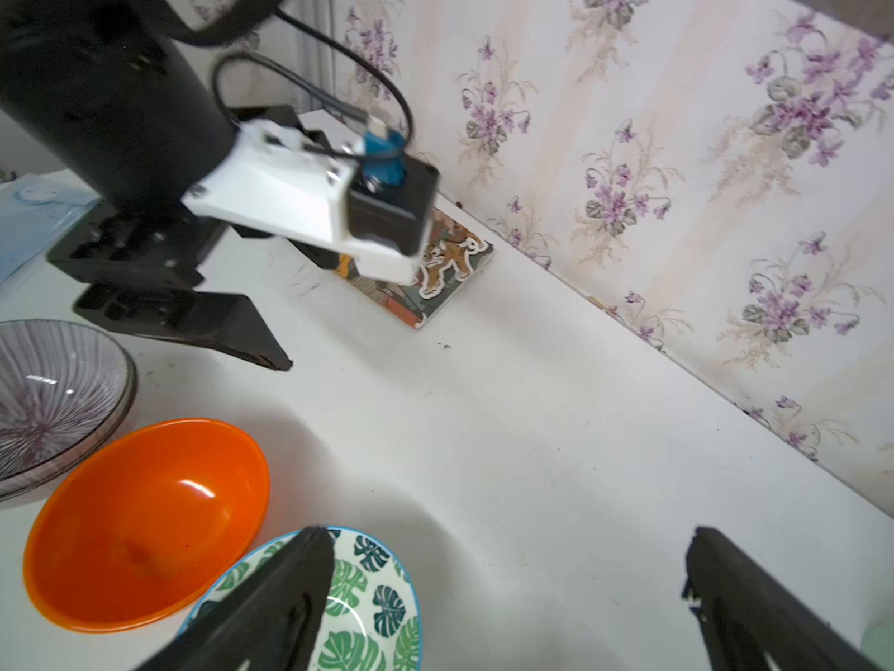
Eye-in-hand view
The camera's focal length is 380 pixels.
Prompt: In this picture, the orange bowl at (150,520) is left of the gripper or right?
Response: left

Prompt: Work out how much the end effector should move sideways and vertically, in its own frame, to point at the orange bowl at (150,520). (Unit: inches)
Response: left 9.3, down 5.0

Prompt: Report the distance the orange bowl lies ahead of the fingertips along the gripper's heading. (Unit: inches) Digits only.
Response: 4.2

